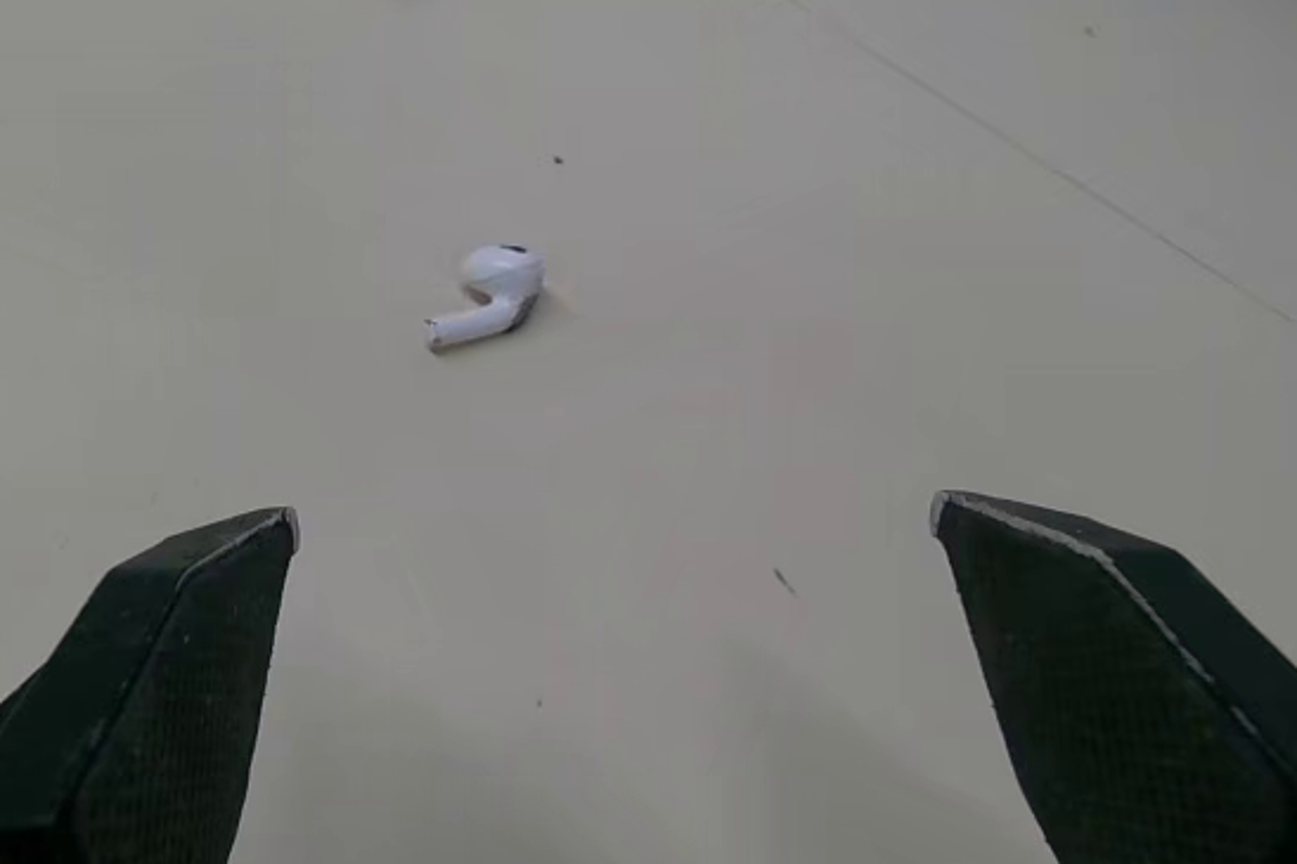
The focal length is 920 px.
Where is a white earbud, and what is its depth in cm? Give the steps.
Location: (502, 275)
Edges: (464, 289), (520, 324)
Size in pixels = sqrt((520 - 464)^2 + (324 - 289)^2) = 66 px
Actual size ≈ 1.5 cm
Distance from the camera = focal length * actual size / size in pixels = 920 * 1.5 / 66 = 20.9 cm
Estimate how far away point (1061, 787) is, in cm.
7.8
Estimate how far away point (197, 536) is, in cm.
8.9
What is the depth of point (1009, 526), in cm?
8.9
